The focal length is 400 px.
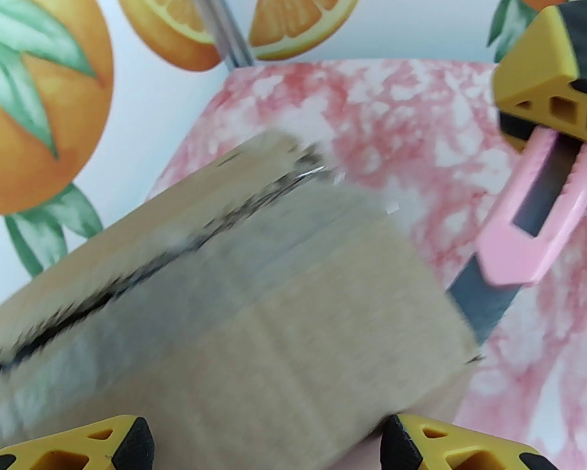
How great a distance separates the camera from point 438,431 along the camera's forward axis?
7.9 cm

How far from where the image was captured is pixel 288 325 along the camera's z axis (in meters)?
0.097

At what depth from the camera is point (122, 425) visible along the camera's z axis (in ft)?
0.256

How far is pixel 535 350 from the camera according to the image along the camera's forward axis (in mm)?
230

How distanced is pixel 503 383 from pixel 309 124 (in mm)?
325

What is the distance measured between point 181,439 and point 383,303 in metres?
0.060

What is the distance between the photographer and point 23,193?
311mm

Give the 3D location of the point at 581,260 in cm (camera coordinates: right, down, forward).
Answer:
(23.0, 1.9, 25.4)

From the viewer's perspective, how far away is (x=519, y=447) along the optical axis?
0.217 feet

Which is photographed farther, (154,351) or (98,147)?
(98,147)

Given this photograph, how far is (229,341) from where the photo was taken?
9.7 cm

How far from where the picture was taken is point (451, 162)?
347 millimetres

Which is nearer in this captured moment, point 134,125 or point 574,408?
point 574,408

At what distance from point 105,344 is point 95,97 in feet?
1.174

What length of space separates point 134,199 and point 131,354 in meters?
0.381

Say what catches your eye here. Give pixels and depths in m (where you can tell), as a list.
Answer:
- pink plastic utility knife (513, 235): 0.099 m
- dark slit (101, 301)
- small brown cardboard box (250, 313): 0.100 m

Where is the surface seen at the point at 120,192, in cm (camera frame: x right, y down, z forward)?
(-19.6, -4.9, 42.7)

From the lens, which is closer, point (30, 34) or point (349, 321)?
point (349, 321)
